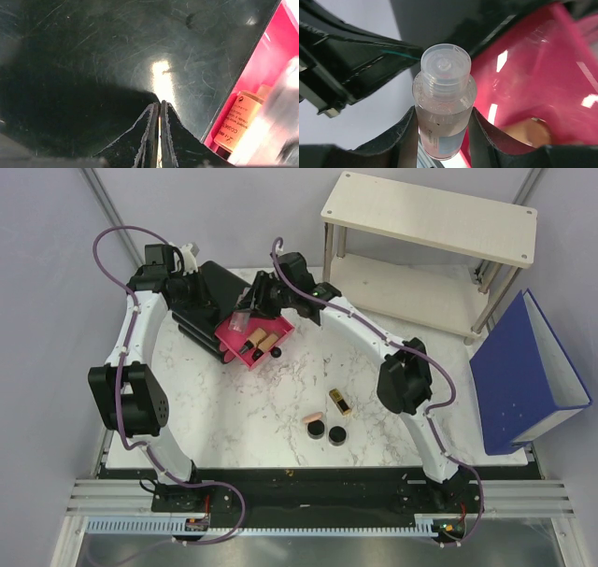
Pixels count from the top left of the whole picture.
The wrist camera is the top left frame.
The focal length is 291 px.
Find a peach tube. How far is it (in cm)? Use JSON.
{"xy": [243, 120], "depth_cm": 24.5}
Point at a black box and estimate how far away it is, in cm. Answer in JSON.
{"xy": [82, 4], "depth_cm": 14.0}
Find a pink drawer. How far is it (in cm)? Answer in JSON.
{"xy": [267, 51], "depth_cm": 27.0}
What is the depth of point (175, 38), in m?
0.161
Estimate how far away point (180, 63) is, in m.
0.164
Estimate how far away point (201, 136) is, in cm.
17.6
